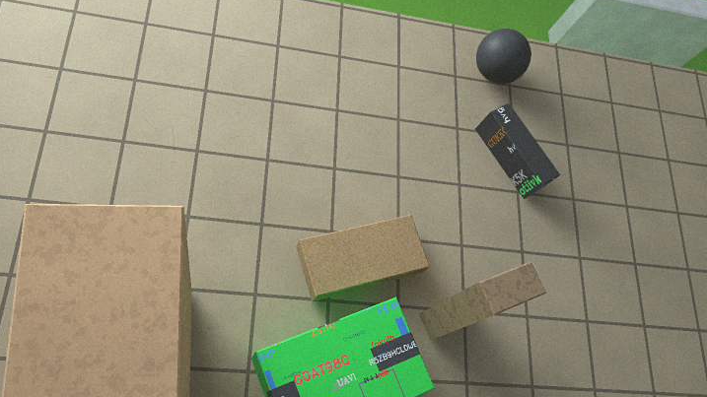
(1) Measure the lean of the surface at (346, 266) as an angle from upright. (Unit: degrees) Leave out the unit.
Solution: 90
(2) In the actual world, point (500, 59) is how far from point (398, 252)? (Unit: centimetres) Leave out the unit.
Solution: 18
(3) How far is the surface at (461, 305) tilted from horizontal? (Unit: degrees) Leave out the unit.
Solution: 90
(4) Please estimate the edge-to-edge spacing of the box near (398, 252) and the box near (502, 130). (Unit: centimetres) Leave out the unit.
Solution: 10
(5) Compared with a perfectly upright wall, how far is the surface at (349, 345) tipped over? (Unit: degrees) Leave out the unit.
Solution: 90
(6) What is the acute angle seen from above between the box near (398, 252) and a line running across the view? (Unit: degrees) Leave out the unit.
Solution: 17
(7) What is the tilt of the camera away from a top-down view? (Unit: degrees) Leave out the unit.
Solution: 25
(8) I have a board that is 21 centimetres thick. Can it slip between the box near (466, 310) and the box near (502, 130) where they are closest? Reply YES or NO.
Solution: NO
